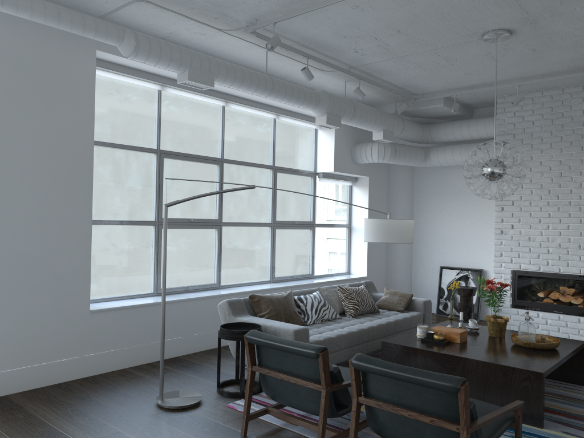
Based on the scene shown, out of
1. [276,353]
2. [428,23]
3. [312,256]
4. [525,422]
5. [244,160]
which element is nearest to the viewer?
[276,353]

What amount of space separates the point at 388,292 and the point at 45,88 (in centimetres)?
427

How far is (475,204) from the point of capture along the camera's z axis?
7758mm

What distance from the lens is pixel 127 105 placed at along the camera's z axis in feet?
66.3

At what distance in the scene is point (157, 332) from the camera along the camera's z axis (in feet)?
16.6

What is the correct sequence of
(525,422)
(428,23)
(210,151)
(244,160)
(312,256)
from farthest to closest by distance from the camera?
(244,160)
(210,151)
(312,256)
(428,23)
(525,422)

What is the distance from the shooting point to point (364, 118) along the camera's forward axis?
6.52 metres

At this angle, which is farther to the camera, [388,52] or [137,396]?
[388,52]

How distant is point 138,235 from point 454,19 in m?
17.1

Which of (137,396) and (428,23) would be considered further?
(428,23)

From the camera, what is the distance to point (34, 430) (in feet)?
11.0

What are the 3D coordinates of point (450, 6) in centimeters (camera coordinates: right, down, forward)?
(130, -175, 416)

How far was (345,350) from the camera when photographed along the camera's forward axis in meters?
4.71

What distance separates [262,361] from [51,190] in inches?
93.2

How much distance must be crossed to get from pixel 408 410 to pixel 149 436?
5.69 ft

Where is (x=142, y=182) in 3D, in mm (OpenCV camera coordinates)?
(-5736, -1393, 19452)

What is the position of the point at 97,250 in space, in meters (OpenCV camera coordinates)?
(-6.96, 1.13, 18.13)

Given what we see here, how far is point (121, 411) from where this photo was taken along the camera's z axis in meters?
3.73

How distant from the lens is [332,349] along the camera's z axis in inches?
179

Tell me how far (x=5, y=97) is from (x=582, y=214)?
635cm

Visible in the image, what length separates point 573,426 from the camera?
11.8 ft

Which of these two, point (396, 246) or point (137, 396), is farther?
point (396, 246)

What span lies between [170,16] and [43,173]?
175 centimetres
